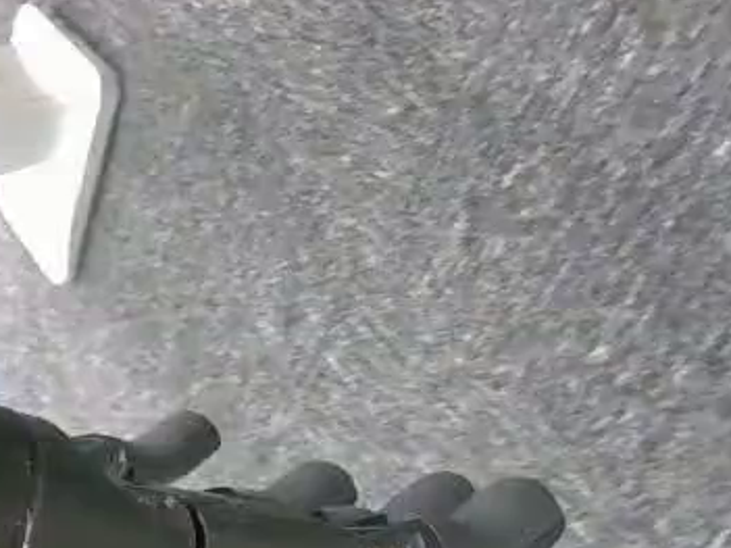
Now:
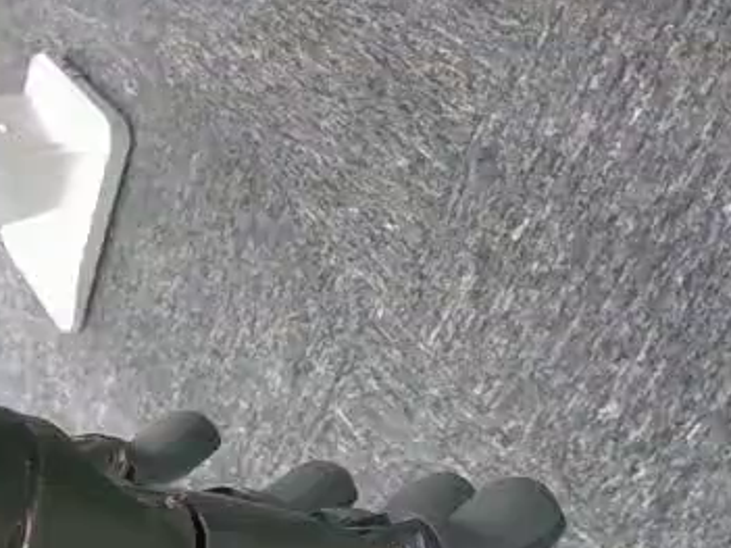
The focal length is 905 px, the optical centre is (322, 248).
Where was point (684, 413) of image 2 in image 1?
[671, 355]
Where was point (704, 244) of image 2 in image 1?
[694, 188]
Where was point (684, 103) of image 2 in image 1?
[675, 46]
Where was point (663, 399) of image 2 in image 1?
[651, 342]
